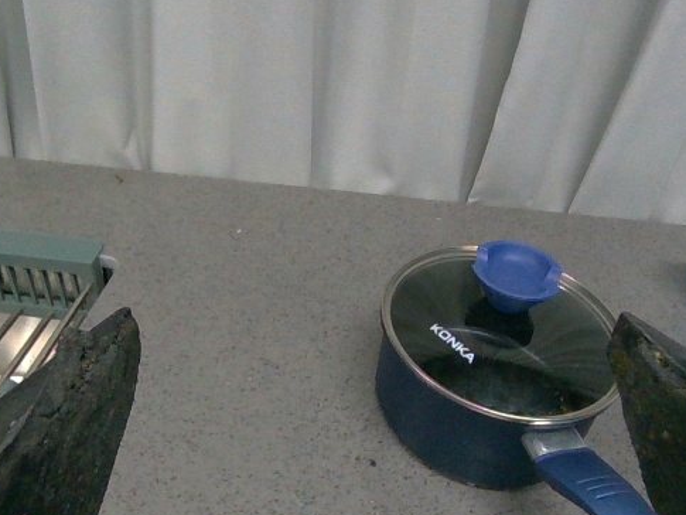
<question>Would shifting the gripper slightly rightward, as seen by the camera, bring it nearer to the lid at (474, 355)? Format: JSON</question>
<answer>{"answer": "yes"}</answer>
<question>Would turning the camera to the right make the lid drift toward the edge of the frame? Format: JSON</question>
<answer>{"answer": "no"}</answer>
